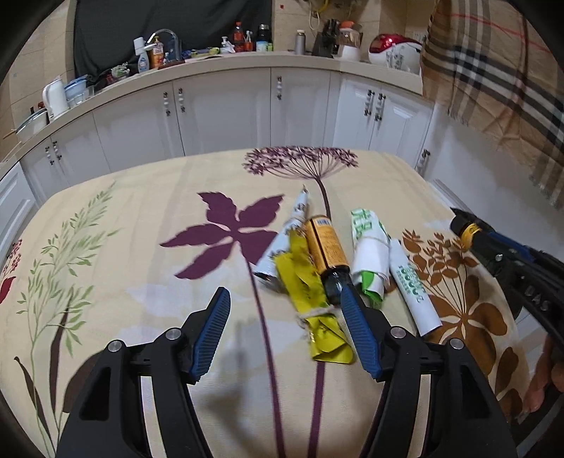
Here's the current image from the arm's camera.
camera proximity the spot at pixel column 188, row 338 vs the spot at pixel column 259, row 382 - the spot at pixel column 188, row 338
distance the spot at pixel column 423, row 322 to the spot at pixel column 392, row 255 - 6.8 cm
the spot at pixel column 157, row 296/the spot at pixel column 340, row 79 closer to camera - the spot at pixel column 157, row 296
